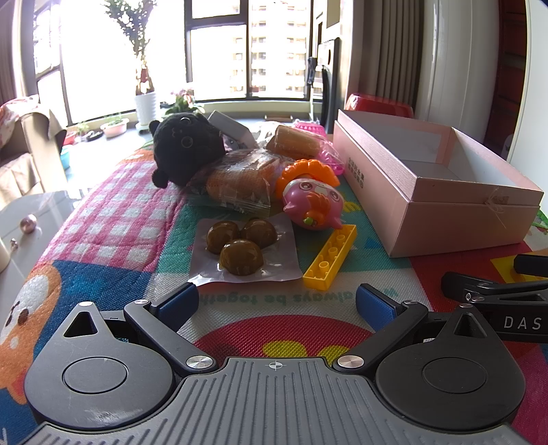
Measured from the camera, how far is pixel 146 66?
2.064 metres

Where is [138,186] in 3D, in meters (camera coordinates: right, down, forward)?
(-0.159, -0.046, 0.266)

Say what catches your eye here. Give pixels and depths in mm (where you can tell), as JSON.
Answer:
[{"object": "yellow brick", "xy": [331, 257], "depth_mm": 171}, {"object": "grey box", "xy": [228, 125], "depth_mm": 242}, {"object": "pink toy", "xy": [313, 204], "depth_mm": 181}, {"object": "black plush", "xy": [185, 147], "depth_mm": 207}, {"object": "pink basket", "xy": [309, 127]}]

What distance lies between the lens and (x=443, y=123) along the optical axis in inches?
31.20

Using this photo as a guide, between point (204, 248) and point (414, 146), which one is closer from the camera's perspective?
point (204, 248)

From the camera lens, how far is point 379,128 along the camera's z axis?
12.11 inches

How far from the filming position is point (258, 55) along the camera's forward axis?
2394 mm

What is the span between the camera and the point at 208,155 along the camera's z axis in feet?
0.724

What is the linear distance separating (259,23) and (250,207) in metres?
2.930

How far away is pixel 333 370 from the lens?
58 millimetres

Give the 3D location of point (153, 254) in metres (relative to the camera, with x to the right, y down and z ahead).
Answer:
(-0.095, 0.022, 0.182)

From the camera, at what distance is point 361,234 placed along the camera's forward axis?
0.208m

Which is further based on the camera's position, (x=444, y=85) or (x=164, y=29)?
(x=164, y=29)

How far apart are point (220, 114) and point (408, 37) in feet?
3.561

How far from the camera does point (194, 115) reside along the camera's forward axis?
0.705 ft

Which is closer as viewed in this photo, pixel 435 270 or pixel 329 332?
pixel 329 332

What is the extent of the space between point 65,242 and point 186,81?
118.83 inches

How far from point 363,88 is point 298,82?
76.53 inches
